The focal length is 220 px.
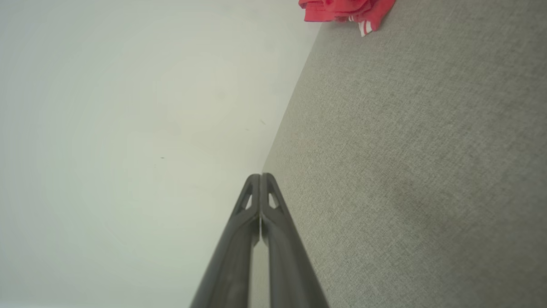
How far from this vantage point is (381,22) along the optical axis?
0.23 metres

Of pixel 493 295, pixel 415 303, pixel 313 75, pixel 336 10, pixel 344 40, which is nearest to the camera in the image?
pixel 493 295

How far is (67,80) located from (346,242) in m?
0.52

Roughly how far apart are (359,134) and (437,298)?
134mm

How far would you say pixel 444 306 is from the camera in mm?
108

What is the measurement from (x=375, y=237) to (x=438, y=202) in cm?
4.9

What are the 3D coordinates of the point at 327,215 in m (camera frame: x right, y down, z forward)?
(0.052, 0.059, 0.212)

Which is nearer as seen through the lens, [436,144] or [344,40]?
[436,144]

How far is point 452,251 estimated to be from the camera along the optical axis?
113 mm

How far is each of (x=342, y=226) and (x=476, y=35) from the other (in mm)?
155

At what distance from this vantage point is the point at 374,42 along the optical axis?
0.751 feet

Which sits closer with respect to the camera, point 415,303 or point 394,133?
point 415,303

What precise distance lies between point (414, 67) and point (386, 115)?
0.04 metres

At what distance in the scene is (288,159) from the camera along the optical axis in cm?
35.1

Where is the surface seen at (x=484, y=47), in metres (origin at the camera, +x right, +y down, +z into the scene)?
(0.120, -0.061, 0.130)

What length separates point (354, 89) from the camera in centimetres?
23.7

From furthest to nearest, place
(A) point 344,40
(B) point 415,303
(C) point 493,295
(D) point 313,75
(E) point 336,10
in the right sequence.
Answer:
1. (D) point 313,75
2. (A) point 344,40
3. (E) point 336,10
4. (B) point 415,303
5. (C) point 493,295

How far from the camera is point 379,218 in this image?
15.9 cm

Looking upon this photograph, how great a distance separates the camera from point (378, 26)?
225 millimetres

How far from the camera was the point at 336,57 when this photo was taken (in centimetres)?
30.0

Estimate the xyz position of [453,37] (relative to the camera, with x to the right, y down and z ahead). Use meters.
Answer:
(0.116, -0.075, 0.149)

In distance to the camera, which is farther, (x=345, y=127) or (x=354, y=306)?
(x=345, y=127)
